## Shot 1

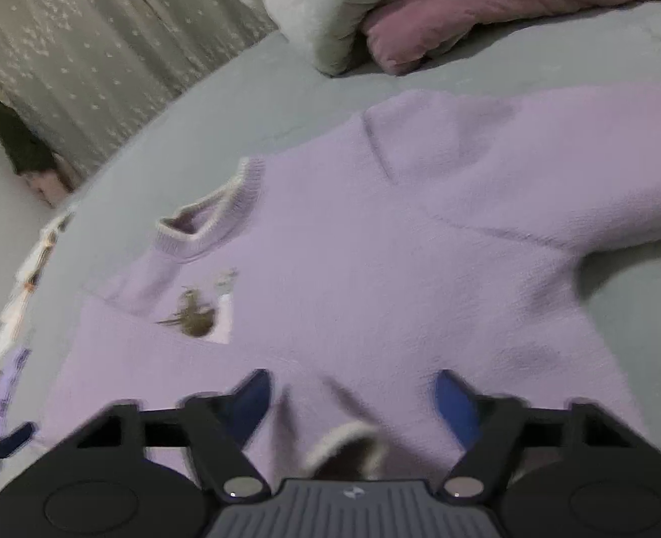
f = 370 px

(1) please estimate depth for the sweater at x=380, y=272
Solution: About 7.0in.
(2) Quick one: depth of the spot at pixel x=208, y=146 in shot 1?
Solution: Its depth is about 21.6in.
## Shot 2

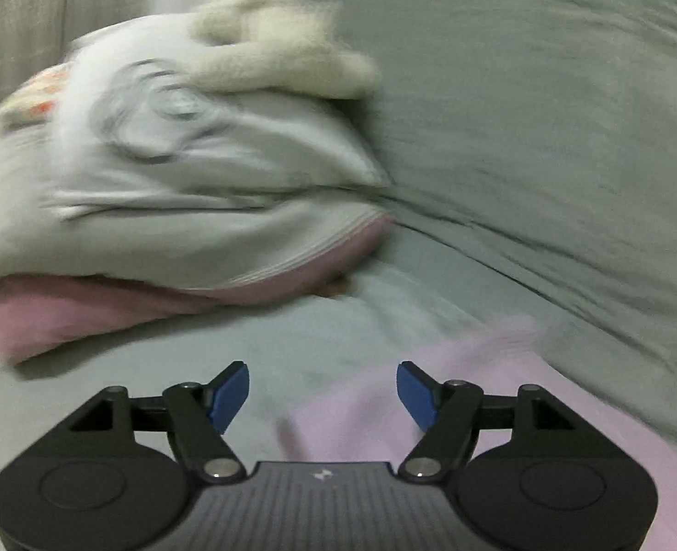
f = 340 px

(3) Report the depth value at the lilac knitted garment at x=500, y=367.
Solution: I'd estimate 10.6in.
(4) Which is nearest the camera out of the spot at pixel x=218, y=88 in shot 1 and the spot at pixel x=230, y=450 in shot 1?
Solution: The spot at pixel x=230, y=450 in shot 1, it seems.
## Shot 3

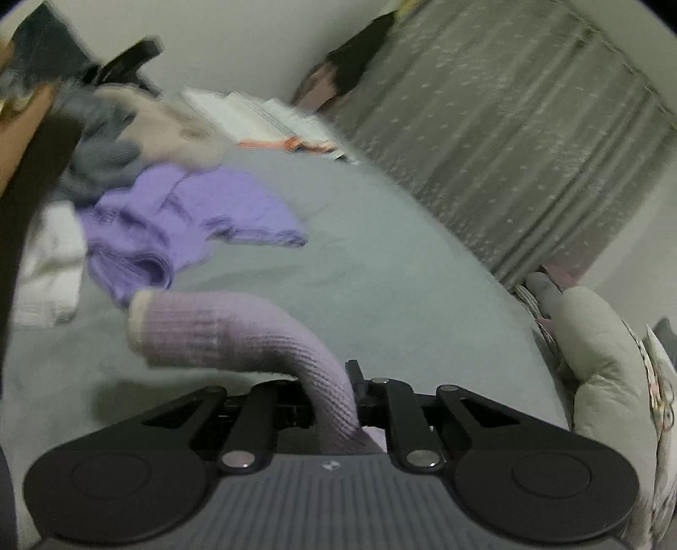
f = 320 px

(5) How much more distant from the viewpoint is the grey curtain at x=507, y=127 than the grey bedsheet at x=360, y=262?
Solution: The gap is 53.2in.
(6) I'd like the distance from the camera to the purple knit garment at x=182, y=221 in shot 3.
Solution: 10.9in, roughly.
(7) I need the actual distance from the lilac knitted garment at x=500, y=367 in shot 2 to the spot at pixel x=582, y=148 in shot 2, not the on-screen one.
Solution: Estimated: 8.8in.
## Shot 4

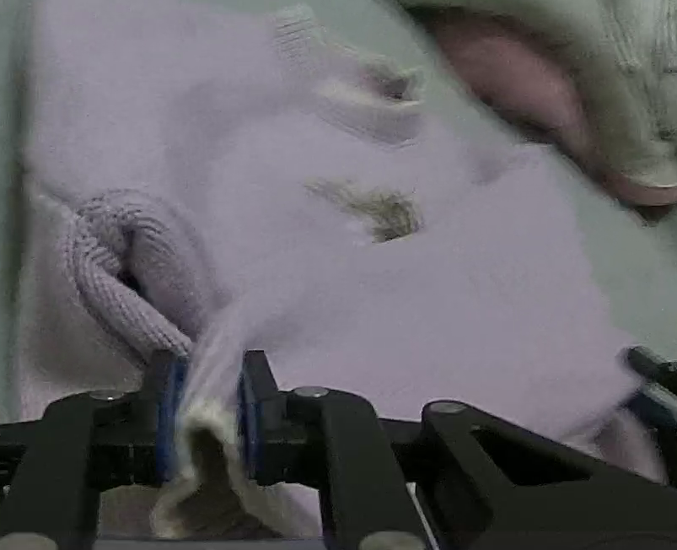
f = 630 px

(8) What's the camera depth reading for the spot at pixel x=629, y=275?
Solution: Maybe 25.8in.
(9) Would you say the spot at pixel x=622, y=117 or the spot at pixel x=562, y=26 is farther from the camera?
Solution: Farther: the spot at pixel x=622, y=117
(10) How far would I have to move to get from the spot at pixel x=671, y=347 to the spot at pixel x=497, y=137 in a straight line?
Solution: The distance is about 12.3in.
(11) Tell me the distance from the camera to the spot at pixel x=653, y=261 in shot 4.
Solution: Roughly 29.8in from the viewpoint.
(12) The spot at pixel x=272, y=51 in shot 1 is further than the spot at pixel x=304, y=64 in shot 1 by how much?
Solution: 10.6in farther.
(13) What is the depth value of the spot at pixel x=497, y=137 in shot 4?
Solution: Depth: 23.5in.
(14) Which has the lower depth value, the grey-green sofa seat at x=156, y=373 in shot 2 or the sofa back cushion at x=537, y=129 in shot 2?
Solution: It looks like the grey-green sofa seat is nearer.
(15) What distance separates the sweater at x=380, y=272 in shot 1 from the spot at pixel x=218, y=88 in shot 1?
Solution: Roughly 35.6in in a straight line.
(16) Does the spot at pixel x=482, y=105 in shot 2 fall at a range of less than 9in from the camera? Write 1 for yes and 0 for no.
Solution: 0
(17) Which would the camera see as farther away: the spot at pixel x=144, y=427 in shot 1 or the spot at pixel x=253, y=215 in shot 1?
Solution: It's the spot at pixel x=253, y=215 in shot 1.
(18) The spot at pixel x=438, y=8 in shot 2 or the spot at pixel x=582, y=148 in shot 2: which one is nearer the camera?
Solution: Pretty sure it's the spot at pixel x=582, y=148 in shot 2.
